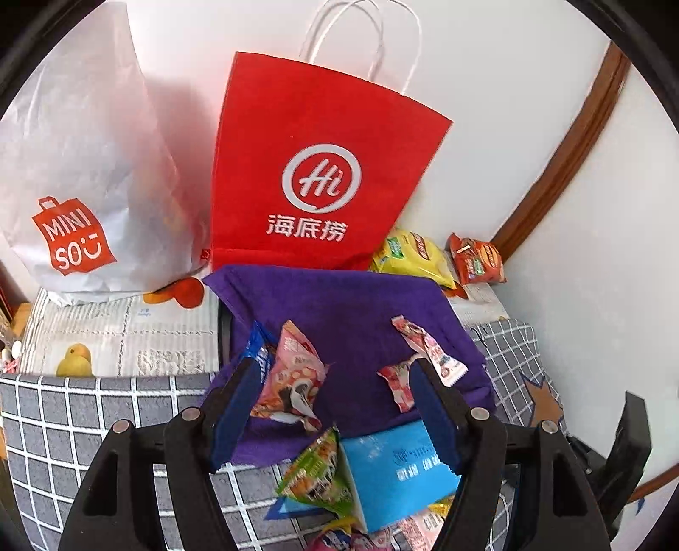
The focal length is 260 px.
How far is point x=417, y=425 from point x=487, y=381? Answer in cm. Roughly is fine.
16 centimeters
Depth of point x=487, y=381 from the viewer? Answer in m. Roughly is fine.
0.30 meters
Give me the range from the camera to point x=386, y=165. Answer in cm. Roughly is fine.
26 centimeters
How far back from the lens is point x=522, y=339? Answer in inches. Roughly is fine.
19 inches
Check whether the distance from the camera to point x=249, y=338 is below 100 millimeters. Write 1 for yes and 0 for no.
0
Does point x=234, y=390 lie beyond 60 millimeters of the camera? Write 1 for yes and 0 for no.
1
